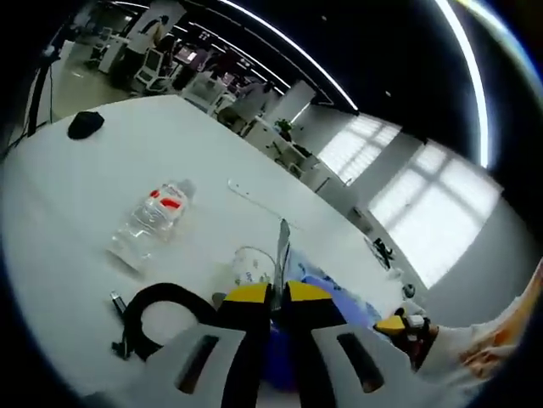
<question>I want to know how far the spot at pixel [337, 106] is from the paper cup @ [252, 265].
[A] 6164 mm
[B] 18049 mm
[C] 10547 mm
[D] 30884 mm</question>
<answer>[A] 6164 mm</answer>
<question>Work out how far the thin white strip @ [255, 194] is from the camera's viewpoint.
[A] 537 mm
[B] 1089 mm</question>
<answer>[A] 537 mm</answer>
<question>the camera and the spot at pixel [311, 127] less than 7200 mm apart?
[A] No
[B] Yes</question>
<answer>[B] Yes</answer>
